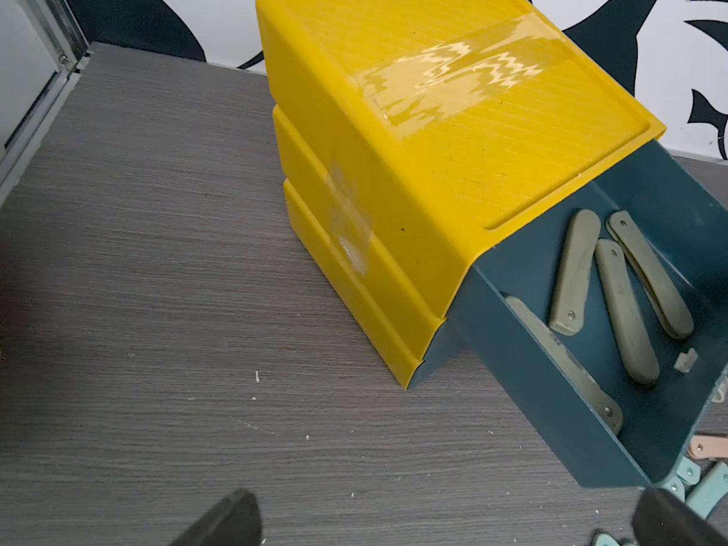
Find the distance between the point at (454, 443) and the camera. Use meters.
The point at (454, 443) sits about 0.35 meters away.
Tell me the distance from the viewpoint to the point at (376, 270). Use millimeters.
Maybe 281 millimeters.
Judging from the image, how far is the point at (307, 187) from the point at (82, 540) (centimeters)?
Roughly 28 centimeters.
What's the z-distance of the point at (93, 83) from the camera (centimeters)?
Maybe 54 centimeters.
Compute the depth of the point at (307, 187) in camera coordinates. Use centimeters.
About 33 centimeters from the camera.
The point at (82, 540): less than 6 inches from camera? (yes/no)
No
